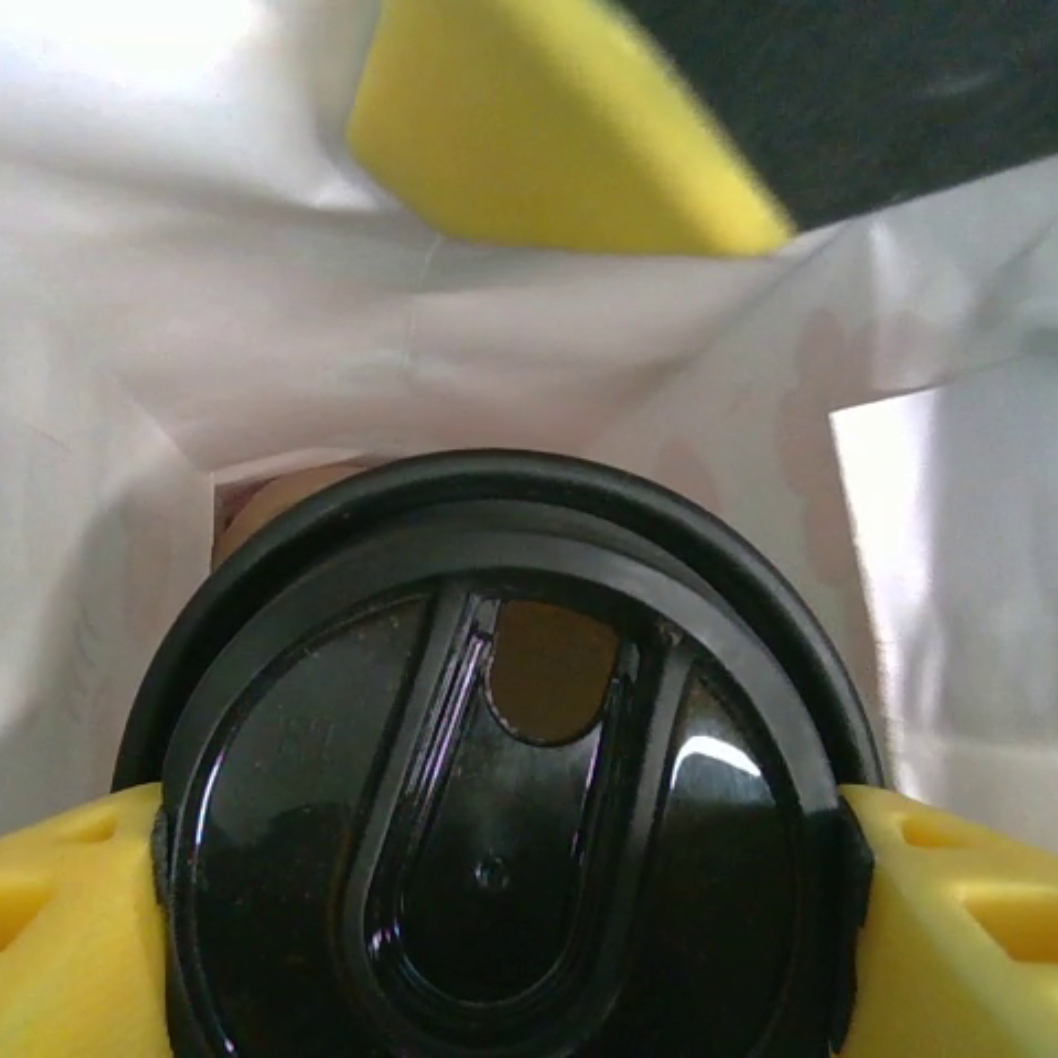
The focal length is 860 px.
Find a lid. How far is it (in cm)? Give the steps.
Pixel: (499, 737)
Edges: (122, 756), (873, 756)
Span in the image = 873 − 122 = 751 px
True span ≈ 7.9 cm
Distance = focal length × true span / span in the image = 860 × 7.9 / 751 = 9.0 cm
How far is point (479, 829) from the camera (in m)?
0.084
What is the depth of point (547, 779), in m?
0.084
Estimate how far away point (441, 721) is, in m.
0.083
